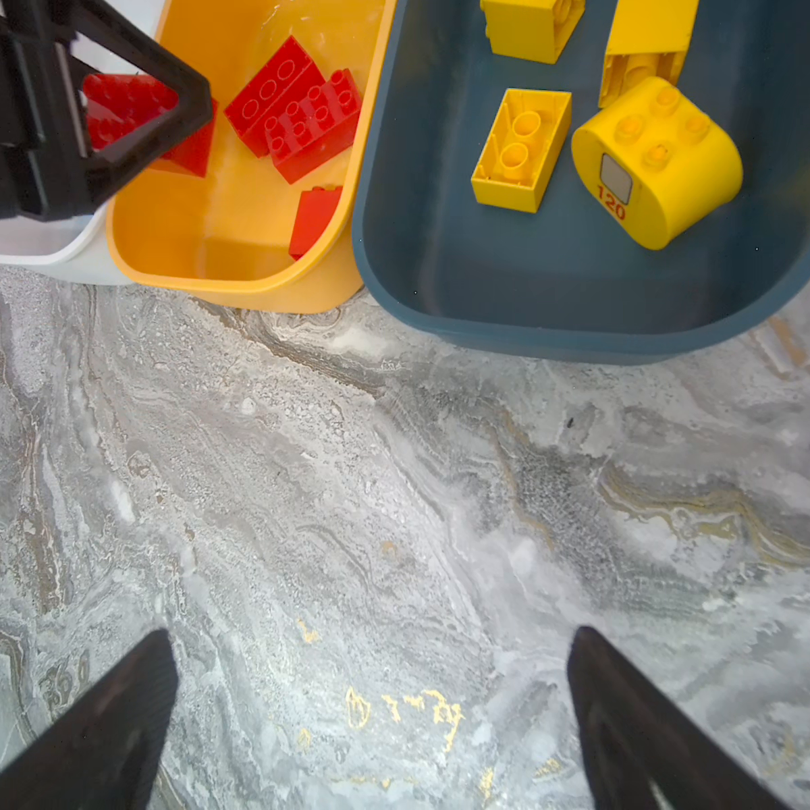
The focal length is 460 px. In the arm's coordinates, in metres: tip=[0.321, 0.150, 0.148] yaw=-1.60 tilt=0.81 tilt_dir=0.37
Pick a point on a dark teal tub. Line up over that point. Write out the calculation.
Dark teal tub: pixel (541, 285)
Spot straight below the gripper: (472, 579)
Gap right in the image ≈ 0.044 m
Gap up in the image ≈ 0.130 m
Image right, in the arm's axes = (cos(yaw), sin(yaw)) = (cos(-1.60), sin(-1.60)) = (-0.029, -1.000)
Image up, in the arm's axes = (-sin(yaw), cos(yaw)) = (1.000, -0.029)
Move = gap right × image right + gap up × image up = 0.044 × (-0.029, -1.000) + 0.130 × (1.000, -0.029) = (0.129, -0.048) m
New position = tip + move = (0.321, 0.150) + (0.129, -0.048) = (0.450, 0.102) m
Distance to move = √(0.129² + (-0.048)²) = 0.138 m
Lined up to begin with (within 0.02 m)? 0.138 ≥ 0.02, so no
